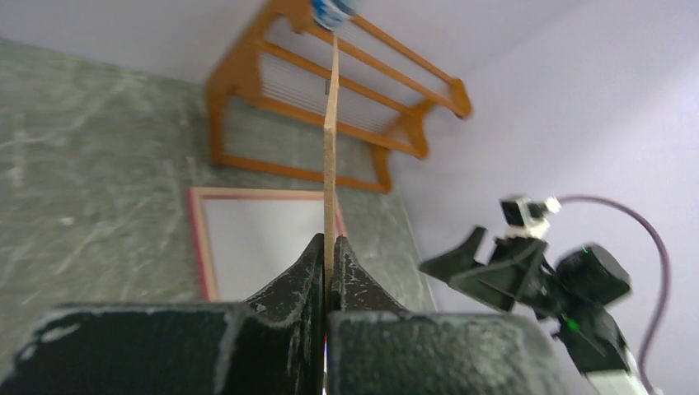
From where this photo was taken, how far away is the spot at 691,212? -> Somewhere near 67.0 cm.
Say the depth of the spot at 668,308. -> Roughly 68.9 cm.
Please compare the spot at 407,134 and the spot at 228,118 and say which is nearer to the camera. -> The spot at 228,118 is in front.
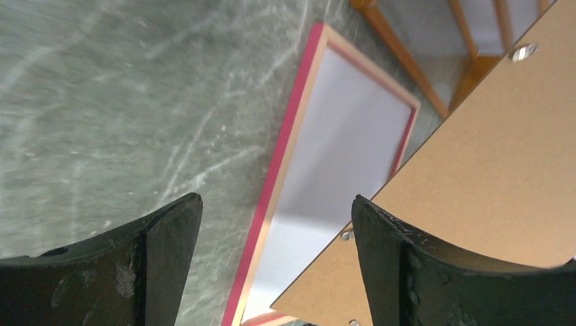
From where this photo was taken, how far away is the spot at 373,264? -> Somewhere near 11.1 cm.
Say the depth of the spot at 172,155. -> Roughly 29.0 cm.
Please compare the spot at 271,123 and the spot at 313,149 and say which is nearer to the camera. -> The spot at 271,123 is in front.
